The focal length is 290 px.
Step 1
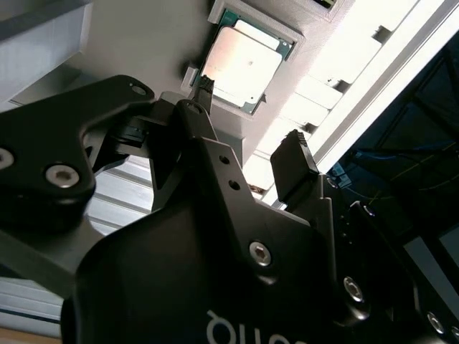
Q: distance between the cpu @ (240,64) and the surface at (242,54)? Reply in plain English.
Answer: Between the cpu @ (240,64) and the surface at (242,54), the distance is 0.006 m.
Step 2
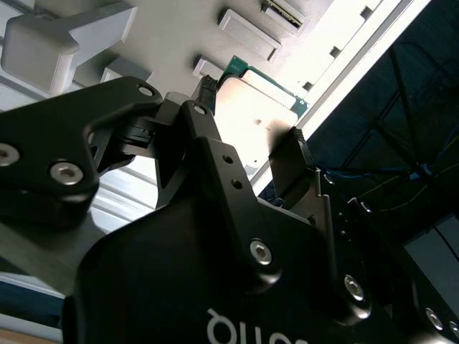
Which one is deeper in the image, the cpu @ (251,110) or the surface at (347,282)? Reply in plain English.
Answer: Between the surface at (347,282) and the cpu @ (251,110), the greater distance from the camera belongs to the cpu @ (251,110).
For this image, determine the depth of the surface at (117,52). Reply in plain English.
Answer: From the lens, the surface at (117,52) is about 0.266 m away.
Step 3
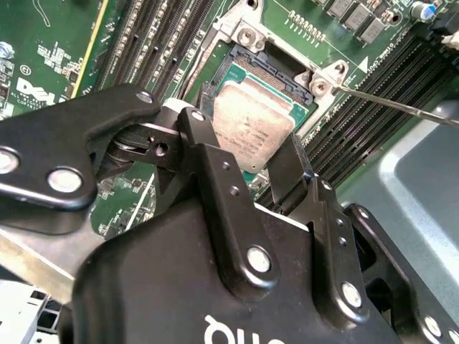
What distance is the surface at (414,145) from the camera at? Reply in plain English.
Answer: The distance from the camera to the surface at (414,145) comes out to 0.171 m.
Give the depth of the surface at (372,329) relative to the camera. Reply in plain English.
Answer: In this image, the depth of the surface at (372,329) is roughly 0.076 m.
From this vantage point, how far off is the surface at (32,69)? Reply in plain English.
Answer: From the lens, the surface at (32,69) is about 0.147 m away.
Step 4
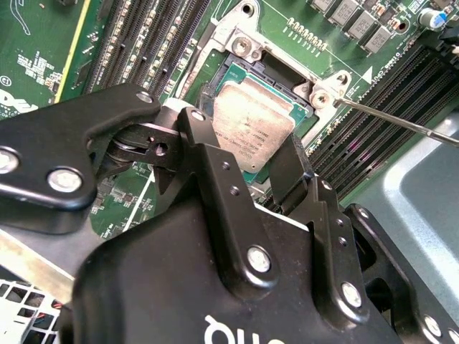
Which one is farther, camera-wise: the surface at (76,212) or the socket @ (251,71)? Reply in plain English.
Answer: Measured from the camera, the farther of the surface at (76,212) and the socket @ (251,71) is the socket @ (251,71).
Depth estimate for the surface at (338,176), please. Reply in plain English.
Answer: The surface at (338,176) appears at a camera distance of 0.174 m.
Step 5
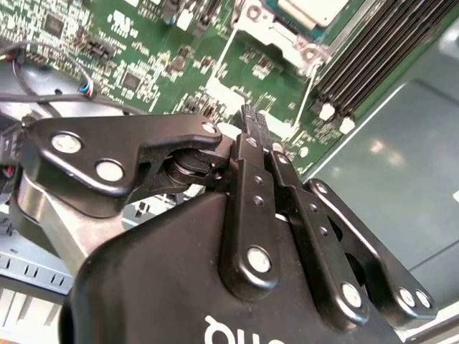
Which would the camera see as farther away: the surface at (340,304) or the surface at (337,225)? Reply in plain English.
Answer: Of the pair the surface at (340,304) and the surface at (337,225), the one farther out is the surface at (337,225).
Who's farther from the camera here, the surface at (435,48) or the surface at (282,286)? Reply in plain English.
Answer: In this photo, of the surface at (435,48) and the surface at (282,286), the more distant one is the surface at (435,48).
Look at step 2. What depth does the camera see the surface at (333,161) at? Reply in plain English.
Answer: The estimated depth of the surface at (333,161) from the camera is 1.326 m.
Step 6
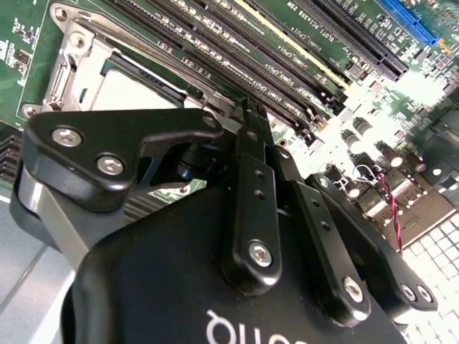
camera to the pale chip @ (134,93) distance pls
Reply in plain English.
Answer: The camera sees the pale chip @ (134,93) at a depth of 0.144 m.
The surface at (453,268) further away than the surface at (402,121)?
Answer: no
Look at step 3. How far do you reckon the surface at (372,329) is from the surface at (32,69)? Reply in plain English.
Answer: As the crow flies, the surface at (372,329) to the surface at (32,69) is 0.185 m.
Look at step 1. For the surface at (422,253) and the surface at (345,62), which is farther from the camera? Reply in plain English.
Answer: Between the surface at (422,253) and the surface at (345,62), the object deeper in the scene is the surface at (422,253).
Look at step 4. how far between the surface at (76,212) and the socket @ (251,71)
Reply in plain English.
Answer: The estimated distance from the socket @ (251,71) to the surface at (76,212) is 0.102 m.
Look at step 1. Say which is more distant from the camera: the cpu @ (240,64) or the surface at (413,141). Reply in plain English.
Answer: Between the cpu @ (240,64) and the surface at (413,141), the one lying at greater depth is the surface at (413,141).
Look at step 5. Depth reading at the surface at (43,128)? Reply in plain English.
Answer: The estimated depth of the surface at (43,128) from the camera is 0.070 m.
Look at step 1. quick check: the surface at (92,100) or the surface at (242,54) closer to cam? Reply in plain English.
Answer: The surface at (92,100) and the surface at (242,54) differ in depth, and the closer of them is the surface at (92,100).
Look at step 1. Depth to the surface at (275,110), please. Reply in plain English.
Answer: From where the picture was taken, the surface at (275,110) is about 0.216 m away.
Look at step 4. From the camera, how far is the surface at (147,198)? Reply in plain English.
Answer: The surface at (147,198) lies at roughly 0.185 m from the camera.
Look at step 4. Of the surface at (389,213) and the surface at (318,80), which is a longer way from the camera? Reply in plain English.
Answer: Comparing the surface at (318,80) and the surface at (389,213), the more distant object is the surface at (389,213).
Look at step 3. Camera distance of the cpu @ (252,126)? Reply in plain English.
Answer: In camera coordinates, the cpu @ (252,126) has a depth of 0.149 m.
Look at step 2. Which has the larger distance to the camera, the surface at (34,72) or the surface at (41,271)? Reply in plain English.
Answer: Measured from the camera, the farther of the surface at (34,72) and the surface at (41,271) is the surface at (34,72).
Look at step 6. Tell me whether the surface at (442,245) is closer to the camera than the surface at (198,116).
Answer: no
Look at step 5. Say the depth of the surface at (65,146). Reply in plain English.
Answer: The surface at (65,146) sits 0.069 m from the camera.
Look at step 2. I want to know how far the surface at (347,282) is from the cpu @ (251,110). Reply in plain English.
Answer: The surface at (347,282) and the cpu @ (251,110) are 0.095 m apart.
